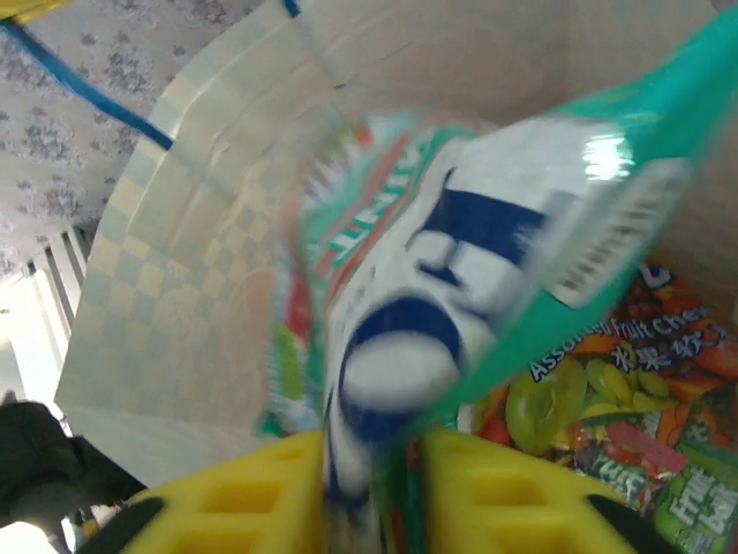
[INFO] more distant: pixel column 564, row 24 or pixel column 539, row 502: pixel column 564, row 24
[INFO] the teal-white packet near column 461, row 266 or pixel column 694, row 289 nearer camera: the teal-white packet near column 461, row 266
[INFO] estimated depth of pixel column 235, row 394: 0.22m
